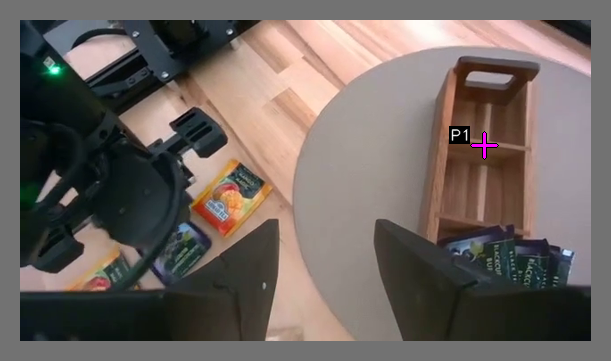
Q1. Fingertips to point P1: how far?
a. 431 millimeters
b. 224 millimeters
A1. b

